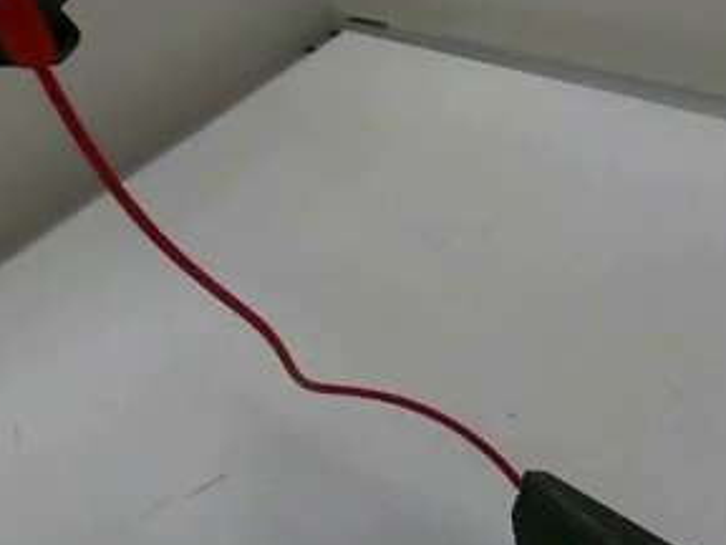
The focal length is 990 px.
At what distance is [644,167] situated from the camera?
2.103 feet

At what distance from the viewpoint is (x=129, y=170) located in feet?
2.822

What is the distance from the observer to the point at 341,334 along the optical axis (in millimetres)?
584

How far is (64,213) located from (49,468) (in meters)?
0.327

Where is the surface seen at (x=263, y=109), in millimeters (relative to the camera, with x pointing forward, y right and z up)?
(825, -83, 132)

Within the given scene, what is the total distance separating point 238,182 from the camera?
2.448ft

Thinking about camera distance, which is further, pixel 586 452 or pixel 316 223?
pixel 316 223

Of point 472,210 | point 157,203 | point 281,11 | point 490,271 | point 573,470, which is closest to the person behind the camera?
point 573,470

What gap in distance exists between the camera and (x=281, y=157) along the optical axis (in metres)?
0.758

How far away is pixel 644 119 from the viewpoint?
0.681m

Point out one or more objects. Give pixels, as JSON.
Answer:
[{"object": "slack cord", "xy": [152, 230]}]

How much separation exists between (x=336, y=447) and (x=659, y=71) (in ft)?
1.257

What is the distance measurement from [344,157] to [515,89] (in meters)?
0.135

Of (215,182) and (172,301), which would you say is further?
(215,182)

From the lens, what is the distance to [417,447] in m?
0.502

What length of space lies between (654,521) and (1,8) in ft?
1.131

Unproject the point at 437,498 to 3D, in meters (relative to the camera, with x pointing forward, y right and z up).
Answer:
(0.474, 0.035, -0.109)

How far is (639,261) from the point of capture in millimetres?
575
